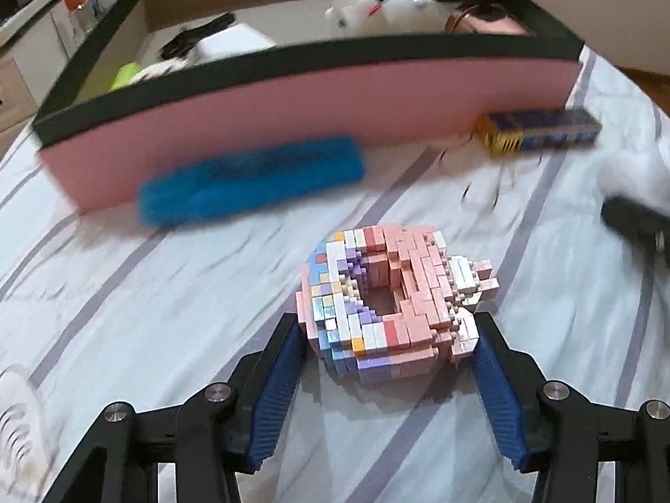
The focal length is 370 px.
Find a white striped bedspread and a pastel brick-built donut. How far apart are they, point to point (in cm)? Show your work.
White striped bedspread: pixel (386, 496), depth ≈ 8.9 cm
Pastel brick-built donut: pixel (436, 290), depth ≈ 10.6 cm
Difference in the image plane ≈ 6.5 cm
Depth difference = 10.6 − 8.9 = 1.7 cm
Straight-line distance = √(difference in the image plane² + depth difference²) = √(6.5² + 1.7²) = 6.7 cm
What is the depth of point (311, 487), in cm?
8.9
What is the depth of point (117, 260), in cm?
12.7
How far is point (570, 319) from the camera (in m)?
0.127
